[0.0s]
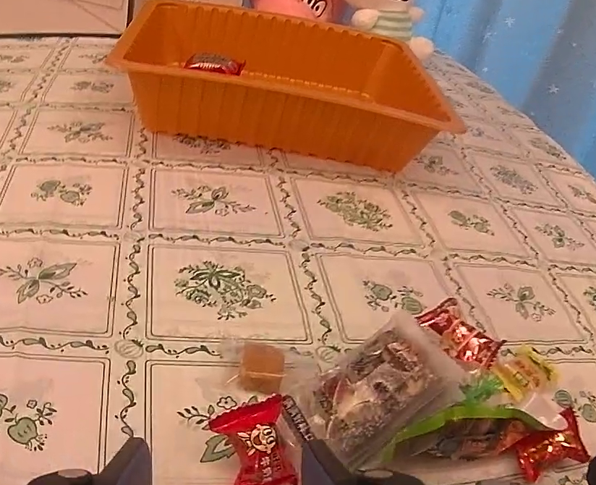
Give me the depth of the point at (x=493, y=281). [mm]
359
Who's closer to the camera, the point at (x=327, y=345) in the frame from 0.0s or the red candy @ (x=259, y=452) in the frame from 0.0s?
red candy @ (x=259, y=452) in the frame from 0.0s
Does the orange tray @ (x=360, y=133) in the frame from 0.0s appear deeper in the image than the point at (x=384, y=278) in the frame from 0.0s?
Yes.
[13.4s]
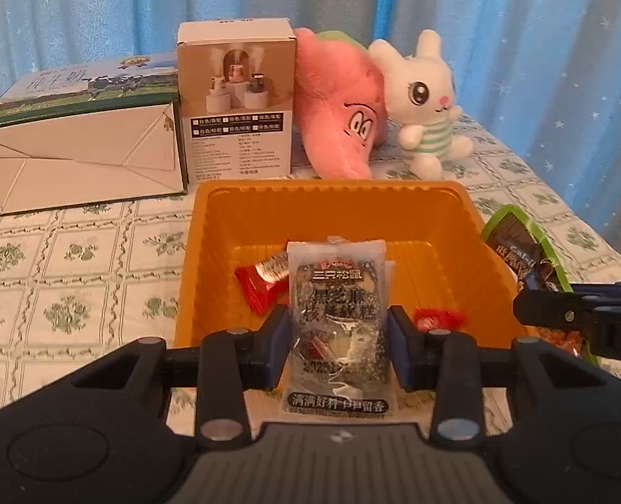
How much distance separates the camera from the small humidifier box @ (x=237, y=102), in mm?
433
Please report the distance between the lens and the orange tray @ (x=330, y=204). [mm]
398
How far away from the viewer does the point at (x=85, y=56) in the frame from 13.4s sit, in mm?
641
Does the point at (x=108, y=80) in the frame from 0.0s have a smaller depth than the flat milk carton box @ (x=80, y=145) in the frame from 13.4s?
No.
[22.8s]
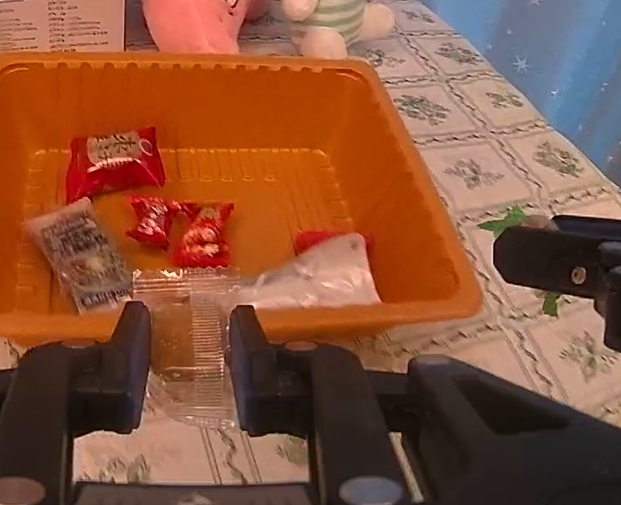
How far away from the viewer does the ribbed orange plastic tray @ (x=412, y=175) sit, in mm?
367
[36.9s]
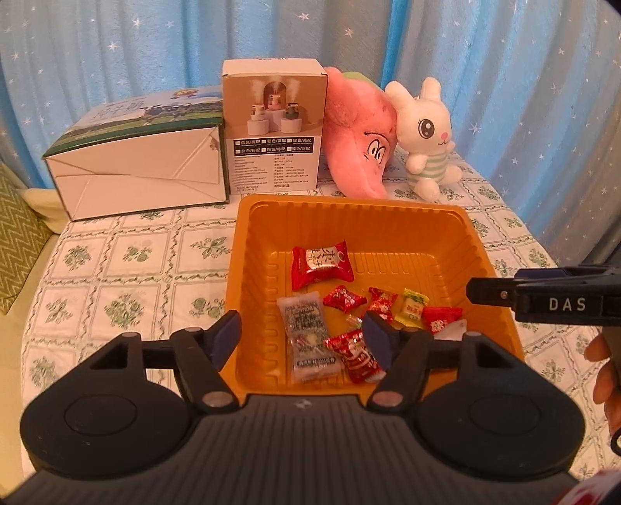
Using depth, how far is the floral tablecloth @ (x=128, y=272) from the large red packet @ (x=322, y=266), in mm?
236
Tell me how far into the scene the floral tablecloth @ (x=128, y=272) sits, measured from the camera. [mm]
310
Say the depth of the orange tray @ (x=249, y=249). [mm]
272
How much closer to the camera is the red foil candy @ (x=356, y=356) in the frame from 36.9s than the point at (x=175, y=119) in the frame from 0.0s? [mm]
163
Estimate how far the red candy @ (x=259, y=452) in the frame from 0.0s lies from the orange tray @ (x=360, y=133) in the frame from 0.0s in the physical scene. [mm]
277
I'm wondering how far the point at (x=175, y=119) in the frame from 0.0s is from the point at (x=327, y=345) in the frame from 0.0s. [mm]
219
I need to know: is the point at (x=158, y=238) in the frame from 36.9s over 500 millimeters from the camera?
No.
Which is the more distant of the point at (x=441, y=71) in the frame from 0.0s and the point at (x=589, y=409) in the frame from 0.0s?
point at (x=441, y=71) in the frame from 0.0s
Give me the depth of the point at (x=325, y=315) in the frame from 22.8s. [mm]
286
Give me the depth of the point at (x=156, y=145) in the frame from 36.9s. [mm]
319
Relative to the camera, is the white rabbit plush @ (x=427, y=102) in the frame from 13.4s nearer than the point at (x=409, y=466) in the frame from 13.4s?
No.
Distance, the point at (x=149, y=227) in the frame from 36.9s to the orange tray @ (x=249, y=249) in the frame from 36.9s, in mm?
189
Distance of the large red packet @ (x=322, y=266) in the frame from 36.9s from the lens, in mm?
299
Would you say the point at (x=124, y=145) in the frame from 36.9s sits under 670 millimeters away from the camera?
Yes.
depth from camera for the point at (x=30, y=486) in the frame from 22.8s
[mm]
61
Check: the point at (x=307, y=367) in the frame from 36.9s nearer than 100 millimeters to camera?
No.
